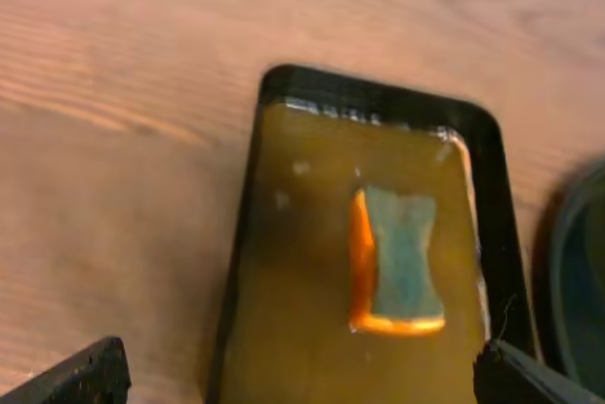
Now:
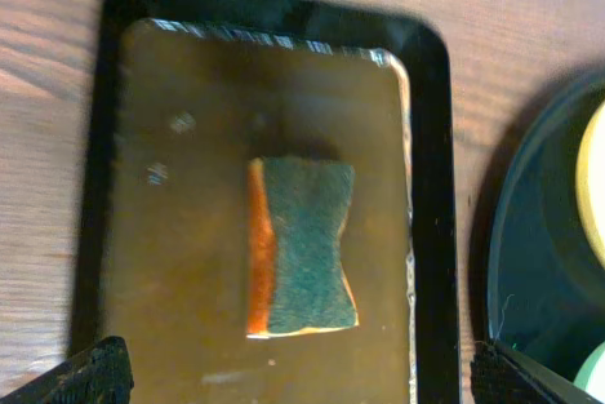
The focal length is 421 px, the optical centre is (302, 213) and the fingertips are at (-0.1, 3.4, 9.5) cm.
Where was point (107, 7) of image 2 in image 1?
[260, 89]
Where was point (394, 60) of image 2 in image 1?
[455, 134]
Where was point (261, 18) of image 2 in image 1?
[360, 102]
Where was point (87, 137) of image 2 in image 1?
[240, 172]
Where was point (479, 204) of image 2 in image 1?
[535, 251]
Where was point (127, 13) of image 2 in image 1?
[269, 95]
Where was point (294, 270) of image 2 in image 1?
[391, 269]
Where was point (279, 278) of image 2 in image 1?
[379, 273]
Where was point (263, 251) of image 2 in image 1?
[364, 258]
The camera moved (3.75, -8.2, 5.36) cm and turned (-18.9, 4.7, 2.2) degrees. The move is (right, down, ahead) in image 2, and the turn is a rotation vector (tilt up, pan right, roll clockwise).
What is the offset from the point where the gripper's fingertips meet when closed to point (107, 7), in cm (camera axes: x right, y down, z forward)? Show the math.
Same point in image 1: (260, 89)
Lens distortion: small
Without the rotation = (260, 89) rotated by (18.9, -4.7, -2.2) degrees = (205, -85)
Shift in x = 205 − 107 = 98 px
Pixels from centre = 205 − 302 = -97 px
Depth = (focal length × move right − pixels from centre × move ahead) ÷ shift = (421 × 3.75 − (-97) × 5.36) ÷ 98 = (1578.75 − (-519.92)) ÷ 98 = 2098.67 ÷ 98 = 21.4 cm
Right of the camera ≈ -10.0 cm
Down from the camera ≈ -10.6 cm
From the fingertips = (right, down, depth) − fingertips = (-10.0, -10.6, 21.4) − (-0.1, 3.4, 9.5) = (-9.9, -14.0, 11.9) cm
Between the fingers? no
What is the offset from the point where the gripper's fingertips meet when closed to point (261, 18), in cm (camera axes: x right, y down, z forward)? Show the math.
Same point in image 1: (360, 102)
Lens distortion: small
Without the rotation = (360, 102) rotated by (18.9, -4.7, -2.2) degrees = (323, -68)
Shift in y = -68 − 18 = -86 px
Pixels from centre = -68 − 213 = -281 px
Depth = (focal length × move down − pixels from centre × move ahead) ÷ shift = (421 × (-8.2) − (-281) × 5.36) ÷ (-86) = (-3452.2 − (-1506.16)) ÷ (-86) = -1946.04 ÷ (-86) = 22.6 cm
Right of the camera = (x − centre x) × depth ÷ focal length = (261 − 302) × 22.6 ÷ 421 = -2.2 cm
Down from the camera = (y − centre y) × depth ÷ focal length = (18 − 213) × 22.6 ÷ 421 = -10.5 cm
From the fingertips = (right, down, depth) − fingertips = (-2.2, -10.5, 22.6) − (-0.1, 3.4, 9.5) = (-2.1, -13.9, 13.1) cm
Between the fingers? no
